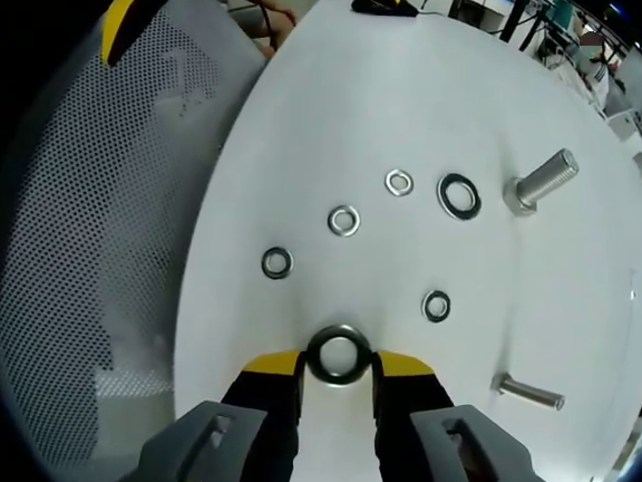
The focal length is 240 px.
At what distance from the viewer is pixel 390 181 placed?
0.470ft

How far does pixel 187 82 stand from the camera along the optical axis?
0.13m

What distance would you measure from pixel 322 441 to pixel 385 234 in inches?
5.16

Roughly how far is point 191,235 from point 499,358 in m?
0.24

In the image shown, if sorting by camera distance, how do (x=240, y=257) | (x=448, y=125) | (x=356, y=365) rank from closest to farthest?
(x=356, y=365)
(x=240, y=257)
(x=448, y=125)

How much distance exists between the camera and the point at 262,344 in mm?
121

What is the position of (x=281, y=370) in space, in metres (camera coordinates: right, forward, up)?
(-0.016, 0.080, -0.050)

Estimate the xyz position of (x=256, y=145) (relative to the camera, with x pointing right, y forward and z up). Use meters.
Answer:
(-0.046, 0.157, 0.069)

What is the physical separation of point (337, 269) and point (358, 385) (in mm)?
67

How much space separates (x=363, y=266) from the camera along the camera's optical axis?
13.0 centimetres

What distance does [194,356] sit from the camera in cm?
12.0

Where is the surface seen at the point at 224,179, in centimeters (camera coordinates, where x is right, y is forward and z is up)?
(-6.7, 15.0, 4.3)

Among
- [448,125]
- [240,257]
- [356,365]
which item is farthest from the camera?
[448,125]

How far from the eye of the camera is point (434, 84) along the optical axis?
0.17 metres

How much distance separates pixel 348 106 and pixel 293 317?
15.6 cm

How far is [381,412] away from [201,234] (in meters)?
0.14

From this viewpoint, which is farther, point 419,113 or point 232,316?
point 419,113

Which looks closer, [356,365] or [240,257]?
[356,365]

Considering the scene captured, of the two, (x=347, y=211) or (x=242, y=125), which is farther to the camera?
(x=242, y=125)

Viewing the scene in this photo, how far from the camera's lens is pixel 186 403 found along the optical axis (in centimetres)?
11.1

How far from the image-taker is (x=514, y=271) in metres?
0.12

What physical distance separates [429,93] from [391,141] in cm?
8.1

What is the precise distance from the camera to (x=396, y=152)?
149 millimetres
